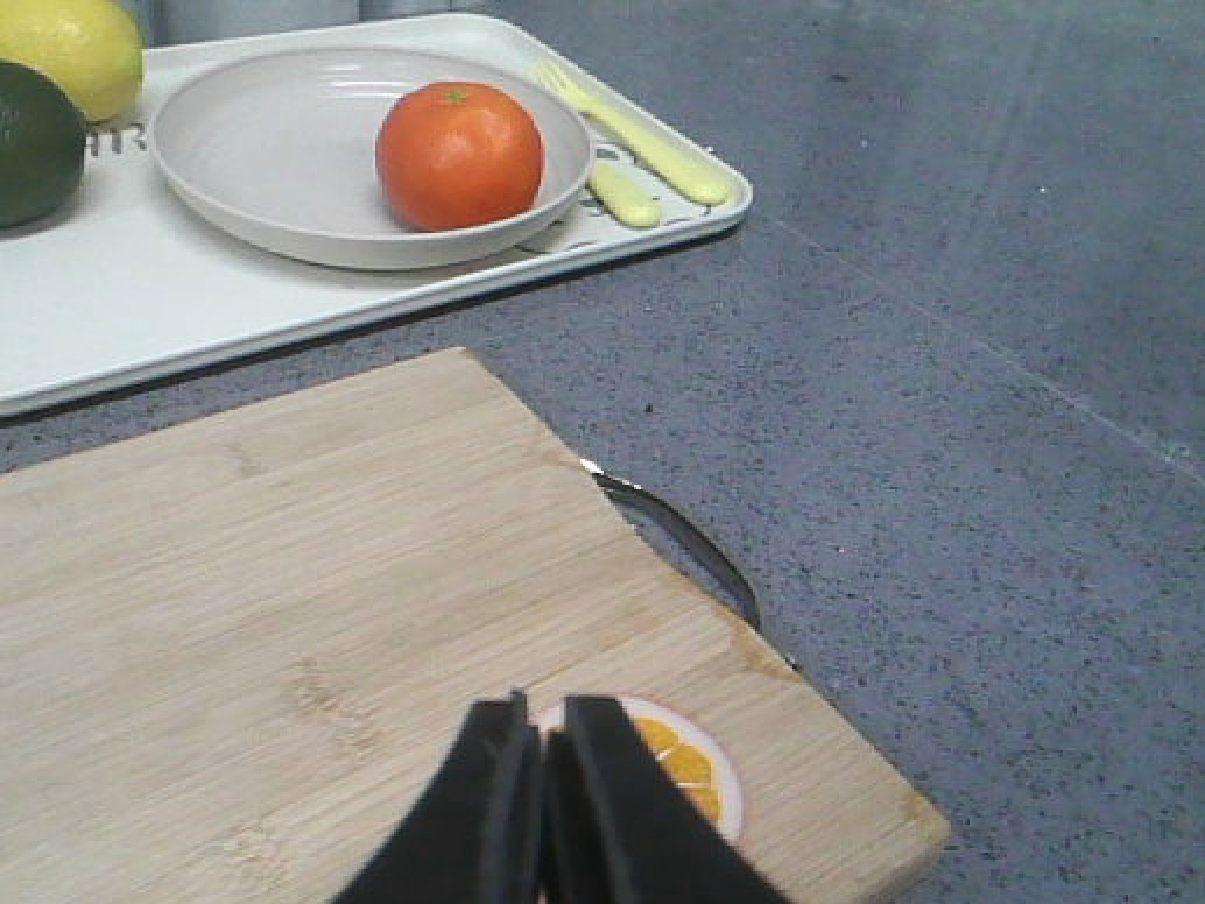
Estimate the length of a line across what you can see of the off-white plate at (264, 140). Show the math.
Physical size ≈ 19.2 cm
Edge pixels: (157, 159), (590, 159)
Size in pixels = 590 - 157 = 433 px
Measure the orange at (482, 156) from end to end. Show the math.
Physical size ≈ 6.9 cm
Edge pixels: (376, 156), (541, 156)
Size in pixels = 541 - 376 = 165 px
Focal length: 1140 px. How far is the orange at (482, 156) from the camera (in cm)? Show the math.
Distance = focal length · physical size / size in pixels = 1140 · 6.9 / 165 = 47.7 cm
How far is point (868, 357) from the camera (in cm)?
46.7
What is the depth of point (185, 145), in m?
0.52
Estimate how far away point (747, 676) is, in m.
0.31
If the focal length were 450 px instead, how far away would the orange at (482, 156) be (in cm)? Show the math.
Distance = focal length · physical size / size in pixels = 450 · 6.9 / 165 = 18.8 cm
